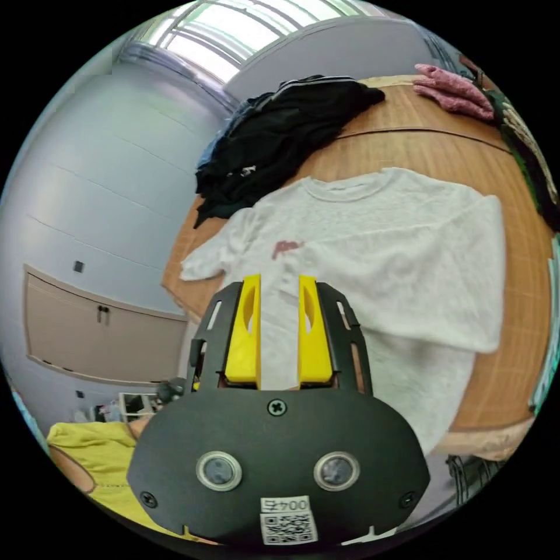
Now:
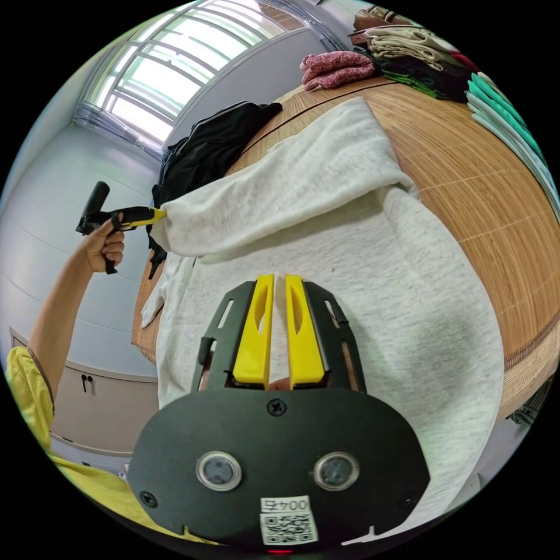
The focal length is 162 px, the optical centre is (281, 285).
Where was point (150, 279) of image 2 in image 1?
[195, 229]
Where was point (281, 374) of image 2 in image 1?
hidden
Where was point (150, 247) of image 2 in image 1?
[198, 191]
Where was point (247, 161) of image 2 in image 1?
[347, 156]
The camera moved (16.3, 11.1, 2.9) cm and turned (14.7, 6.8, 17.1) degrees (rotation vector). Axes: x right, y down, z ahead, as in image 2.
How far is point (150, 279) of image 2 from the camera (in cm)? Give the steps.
In image 1: (195, 229)
Lens distortion: too large to triangulate
Depth ~ 90.2 cm
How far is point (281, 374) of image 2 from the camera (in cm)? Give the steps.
In image 1: hidden, so can't triangulate
Depth ~ 15.2 cm
